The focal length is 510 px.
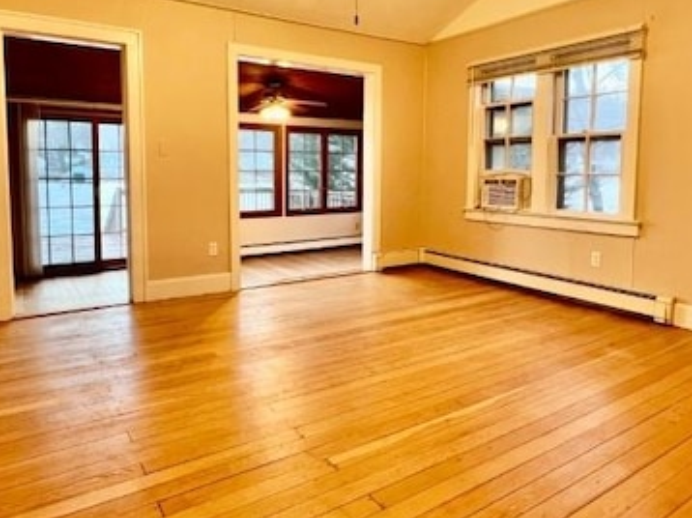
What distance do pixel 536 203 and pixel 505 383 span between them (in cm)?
237

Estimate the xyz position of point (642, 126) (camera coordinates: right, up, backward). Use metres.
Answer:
(2.21, 1.01, -3.82)

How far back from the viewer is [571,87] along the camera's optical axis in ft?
14.2

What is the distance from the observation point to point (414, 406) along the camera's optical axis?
248 centimetres

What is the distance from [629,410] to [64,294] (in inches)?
177

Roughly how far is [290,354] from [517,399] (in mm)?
1289

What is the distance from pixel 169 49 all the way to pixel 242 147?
3.05 m

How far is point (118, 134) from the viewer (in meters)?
6.03

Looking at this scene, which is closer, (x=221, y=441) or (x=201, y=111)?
(x=221, y=441)

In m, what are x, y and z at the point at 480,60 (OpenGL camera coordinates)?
(1.32, 1.99, -4.92)

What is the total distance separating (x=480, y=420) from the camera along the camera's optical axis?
2.37 m

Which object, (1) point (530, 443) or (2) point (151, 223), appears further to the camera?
(2) point (151, 223)

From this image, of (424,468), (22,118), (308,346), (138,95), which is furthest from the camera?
(22,118)

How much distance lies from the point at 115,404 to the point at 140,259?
6.43 feet

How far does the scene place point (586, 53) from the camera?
4.03m

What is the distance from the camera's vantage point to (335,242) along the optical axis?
8006 millimetres

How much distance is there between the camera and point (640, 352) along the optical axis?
3257mm

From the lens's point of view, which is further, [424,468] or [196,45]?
[196,45]

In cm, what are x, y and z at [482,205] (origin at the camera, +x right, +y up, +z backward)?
(135, 56, -512)

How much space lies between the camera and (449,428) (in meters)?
2.29

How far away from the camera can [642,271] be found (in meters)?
3.96

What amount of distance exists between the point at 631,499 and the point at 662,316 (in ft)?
7.84

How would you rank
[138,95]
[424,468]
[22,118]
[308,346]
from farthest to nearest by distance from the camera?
[22,118], [138,95], [308,346], [424,468]
